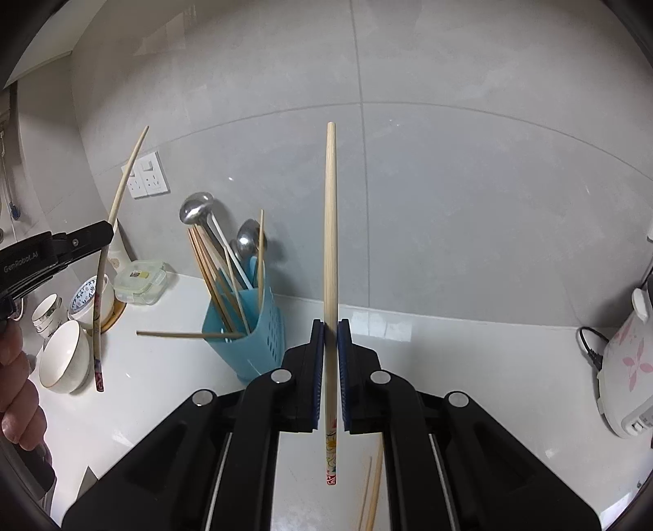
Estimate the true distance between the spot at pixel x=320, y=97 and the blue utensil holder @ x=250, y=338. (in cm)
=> 29.2 cm
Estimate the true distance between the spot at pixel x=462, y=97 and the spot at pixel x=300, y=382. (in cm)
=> 29.1 cm
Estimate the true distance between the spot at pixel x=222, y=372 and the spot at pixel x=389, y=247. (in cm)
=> 33.8 cm
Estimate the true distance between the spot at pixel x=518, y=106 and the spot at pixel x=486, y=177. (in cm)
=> 10.0 cm
